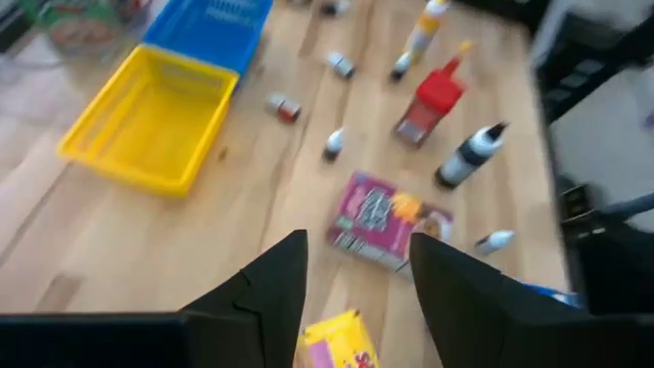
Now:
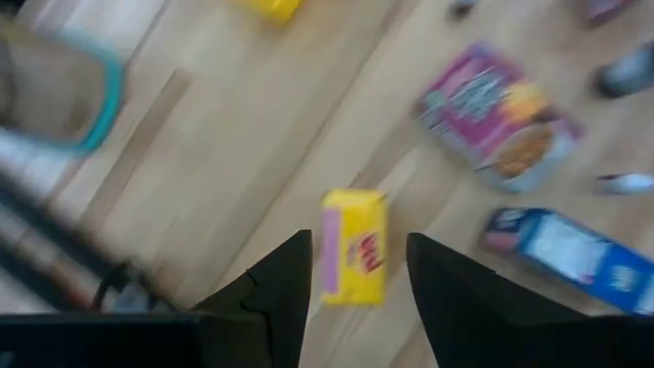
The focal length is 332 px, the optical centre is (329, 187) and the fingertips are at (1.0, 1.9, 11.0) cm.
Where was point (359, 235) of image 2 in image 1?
[353, 358]
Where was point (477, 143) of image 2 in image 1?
[391, 246]
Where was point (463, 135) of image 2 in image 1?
[377, 244]
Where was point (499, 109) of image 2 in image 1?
[393, 216]
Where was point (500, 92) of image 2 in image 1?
[388, 203]
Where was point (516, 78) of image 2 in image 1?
[393, 190]
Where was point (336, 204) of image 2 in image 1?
[319, 335]
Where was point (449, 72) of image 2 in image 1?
[346, 198]
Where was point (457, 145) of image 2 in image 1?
[375, 254]
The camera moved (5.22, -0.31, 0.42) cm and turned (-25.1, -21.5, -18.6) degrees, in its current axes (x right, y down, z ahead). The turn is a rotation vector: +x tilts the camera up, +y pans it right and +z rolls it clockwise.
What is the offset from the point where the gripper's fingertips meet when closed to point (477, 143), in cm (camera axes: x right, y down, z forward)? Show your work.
In image 1: (391, 246)
Lens distortion: small
Without the rotation = (391, 246) rotated by (25.1, 21.5, 18.6) degrees = (536, 139)
Disparity in x = 536 − 477 = 59 px
Pixels from centre = 536 − 329 = 207 px
Depth = (focal length × move right − pixels from centre × move ahead) ÷ disparity = (332 × 5.22 − 207 × 0.42) ÷ 59 = (1733.04 − 86.94) ÷ 59 = 1646.1 ÷ 59 = 27.9 cm
Right of the camera = (x − centre x) × depth ÷ focal length = (477 − 329) × 27.9 ÷ 332 = 12.4 cm
Down from the camera = (y − centre y) × depth ÷ focal length = (143 − 187) × 27.9 ÷ 332 = -3.7 cm
Offset = (right, down, depth) − fingertips = (12.4, -3.7, 27.9) − (1.0, 1.9, 11.0) = (11.4, -5.6, 16.9) cm
Would closing now pinch that exact spot? no
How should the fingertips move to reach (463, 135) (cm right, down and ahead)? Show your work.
In image 1: (377, 244)
Lens distortion: small
Without the rotation = (377, 244) rotated by (25.1, 21.5, 18.6) degrees = (520, 132)
Disparity in x = 520 − 463 = 57 px
Pixels from centre = 520 − 329 = 191 px
Depth = (focal length × move right − pixels from centre × move ahead) ÷ disparity = (332 × 5.22 − 191 × 0.42) ÷ 57 = (1733.04 − 80.22) ÷ 57 = 1652.82 ÷ 57 = 29.0 cm
Right of the camera = (x − centre x) × depth ÷ focal length = (463 − 329) × 29.0 ÷ 332 = 11.7 cm
Down from the camera = (y − centre y) × depth ÷ focal length = (135 − 187) × 29.0 ÷ 332 = -4.5 cm
Offset = (right, down, depth) − fingertips = (11.7, -4.5, 29.0) − (1.0, 1.9, 11.0) = (10.7, -6.4, 18.0) cm
Would closing now pinch that exact spot? no
